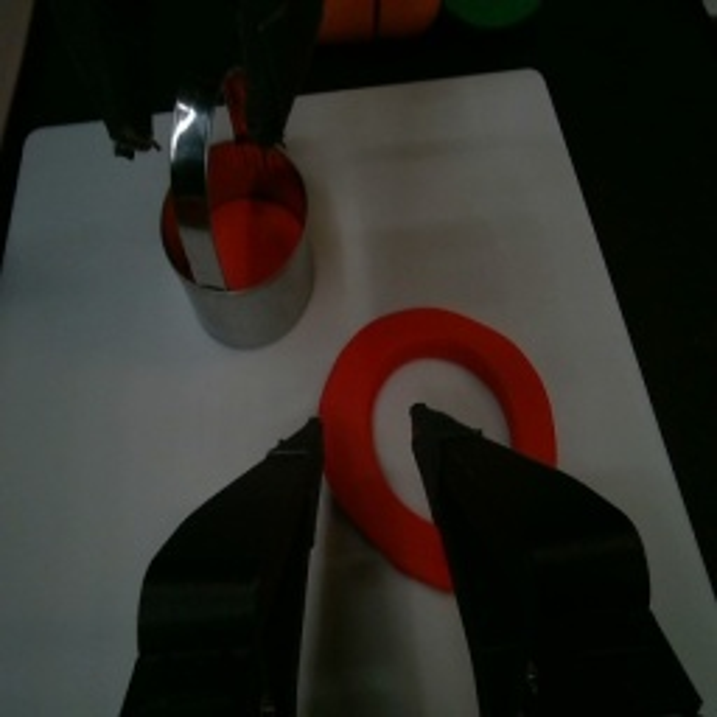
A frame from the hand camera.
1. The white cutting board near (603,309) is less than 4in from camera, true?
No.
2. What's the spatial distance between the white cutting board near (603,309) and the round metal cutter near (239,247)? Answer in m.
Roughly 0.167m.
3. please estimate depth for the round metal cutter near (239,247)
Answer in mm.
Roughly 196mm.
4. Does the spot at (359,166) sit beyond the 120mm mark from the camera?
Yes.
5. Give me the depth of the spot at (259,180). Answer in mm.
Roughly 198mm.
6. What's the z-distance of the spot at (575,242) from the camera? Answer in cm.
Roughly 21.0cm.
